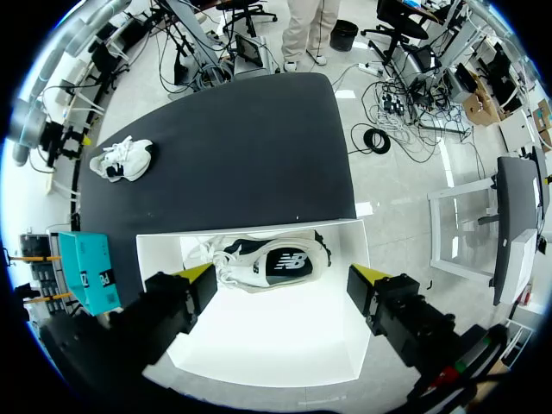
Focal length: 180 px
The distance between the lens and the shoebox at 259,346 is 33.6 cm.
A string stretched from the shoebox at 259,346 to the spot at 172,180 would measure 47.1 cm.
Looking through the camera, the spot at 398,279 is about 7.3 cm away.
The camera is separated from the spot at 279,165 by 37.8 cm.
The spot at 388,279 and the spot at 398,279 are 0.6 cm apart.
